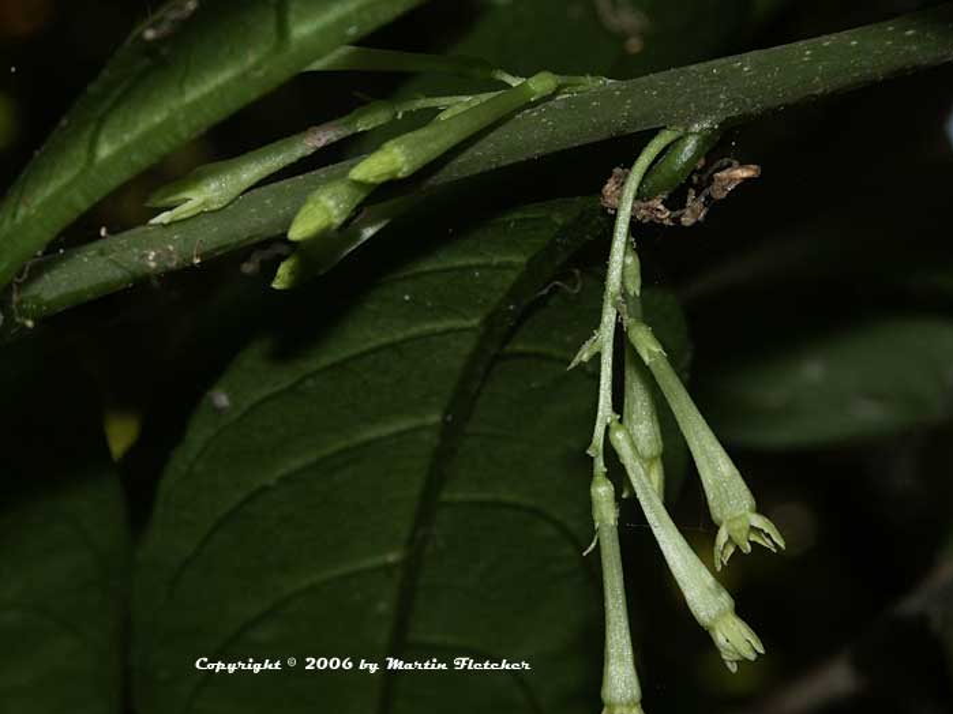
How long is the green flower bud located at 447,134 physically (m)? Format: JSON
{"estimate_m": 0.016}

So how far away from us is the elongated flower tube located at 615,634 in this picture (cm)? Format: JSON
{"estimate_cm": 15.0}

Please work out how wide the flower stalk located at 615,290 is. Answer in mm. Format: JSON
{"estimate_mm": 1}

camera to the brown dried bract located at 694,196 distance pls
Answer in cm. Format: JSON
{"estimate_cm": 15.3}

